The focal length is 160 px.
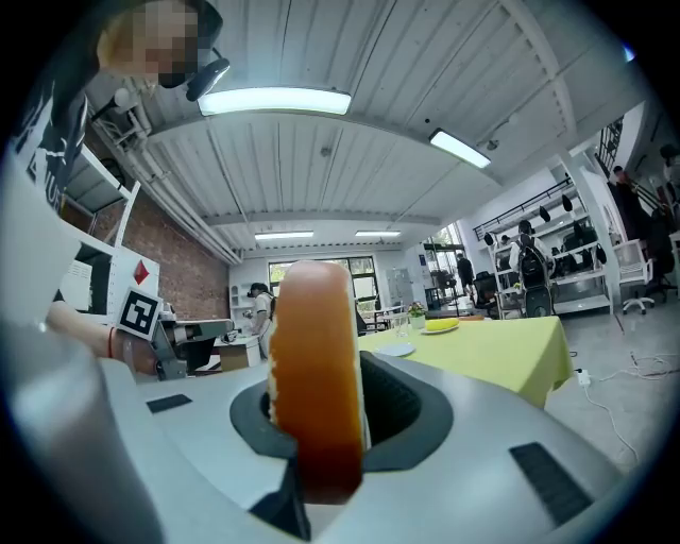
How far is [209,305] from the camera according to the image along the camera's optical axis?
2818 millimetres

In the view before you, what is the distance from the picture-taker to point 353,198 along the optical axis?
2847 millimetres

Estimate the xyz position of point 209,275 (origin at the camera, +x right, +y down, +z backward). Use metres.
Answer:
(-2.971, 0.044, -2.991)

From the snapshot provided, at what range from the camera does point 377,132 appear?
1.369 metres

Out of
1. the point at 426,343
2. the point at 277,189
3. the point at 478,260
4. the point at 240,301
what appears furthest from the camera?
the point at 478,260

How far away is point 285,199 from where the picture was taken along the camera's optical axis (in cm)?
257.9

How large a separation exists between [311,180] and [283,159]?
1.836 ft

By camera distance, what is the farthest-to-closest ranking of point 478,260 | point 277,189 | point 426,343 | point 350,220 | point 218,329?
1. point 478,260
2. point 350,220
3. point 277,189
4. point 426,343
5. point 218,329

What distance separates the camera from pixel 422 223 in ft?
12.373

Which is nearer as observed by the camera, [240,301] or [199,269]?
[199,269]

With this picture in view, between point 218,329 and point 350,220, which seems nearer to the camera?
point 218,329

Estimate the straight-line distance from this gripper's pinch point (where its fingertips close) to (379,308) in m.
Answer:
3.610

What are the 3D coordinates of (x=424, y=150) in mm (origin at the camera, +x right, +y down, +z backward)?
(1168, -1767, -1814)

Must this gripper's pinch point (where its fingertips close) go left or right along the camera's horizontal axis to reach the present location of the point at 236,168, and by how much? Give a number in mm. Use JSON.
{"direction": "left", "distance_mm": 1441}

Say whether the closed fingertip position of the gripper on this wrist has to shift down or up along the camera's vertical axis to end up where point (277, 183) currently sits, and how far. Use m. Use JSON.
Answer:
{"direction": "up", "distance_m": 1.445}

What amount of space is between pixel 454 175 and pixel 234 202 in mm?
3956

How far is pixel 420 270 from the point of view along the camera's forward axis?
525.1 cm

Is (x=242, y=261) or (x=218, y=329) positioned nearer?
(x=218, y=329)

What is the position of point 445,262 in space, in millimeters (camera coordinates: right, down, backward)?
(3499, -366, -4906)

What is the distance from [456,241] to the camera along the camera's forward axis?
5023 mm

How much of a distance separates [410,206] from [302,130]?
2683mm

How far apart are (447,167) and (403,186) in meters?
0.847

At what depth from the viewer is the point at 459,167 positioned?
81.71 inches

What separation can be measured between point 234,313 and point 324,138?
4291mm

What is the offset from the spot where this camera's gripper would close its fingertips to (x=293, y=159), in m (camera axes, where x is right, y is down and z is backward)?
(-0.643, -1.567, -1.717)

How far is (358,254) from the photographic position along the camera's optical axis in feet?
16.662

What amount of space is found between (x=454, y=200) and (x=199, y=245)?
5.638 m
